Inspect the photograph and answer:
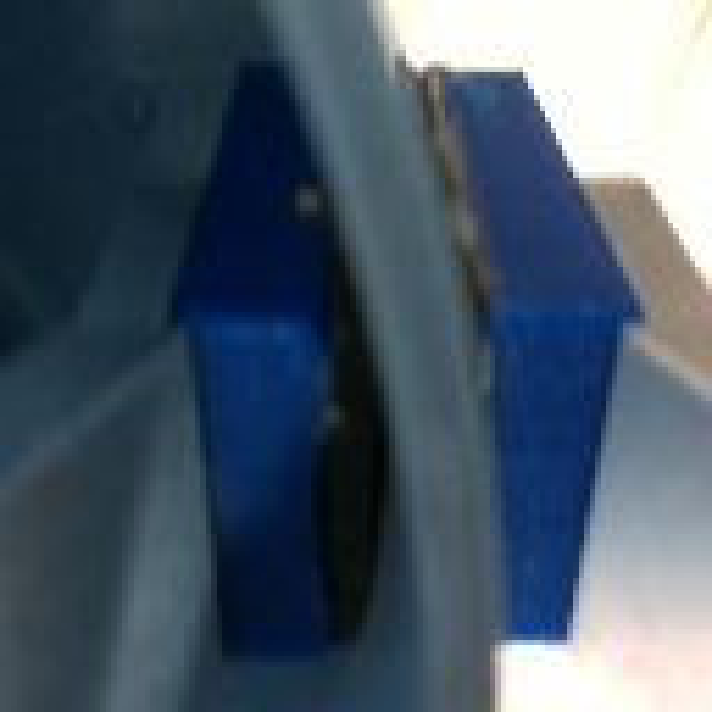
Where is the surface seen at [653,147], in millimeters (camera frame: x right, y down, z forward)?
(199, -104, 465)

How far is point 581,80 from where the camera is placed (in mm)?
451

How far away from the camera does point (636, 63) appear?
0.45 metres

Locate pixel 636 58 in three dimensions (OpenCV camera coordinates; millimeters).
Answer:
(180, -143, 447)

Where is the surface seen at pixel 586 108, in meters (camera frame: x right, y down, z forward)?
(0.152, -0.121, 0.456)

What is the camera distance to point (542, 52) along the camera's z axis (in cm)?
44.6

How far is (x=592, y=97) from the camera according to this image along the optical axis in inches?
17.88

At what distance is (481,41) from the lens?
0.44 m

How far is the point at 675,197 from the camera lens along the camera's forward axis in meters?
0.47

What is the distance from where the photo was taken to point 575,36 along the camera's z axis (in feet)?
1.45

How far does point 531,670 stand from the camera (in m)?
0.57

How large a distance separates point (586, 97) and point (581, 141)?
0.02 m

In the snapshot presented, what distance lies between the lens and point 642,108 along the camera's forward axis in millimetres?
457
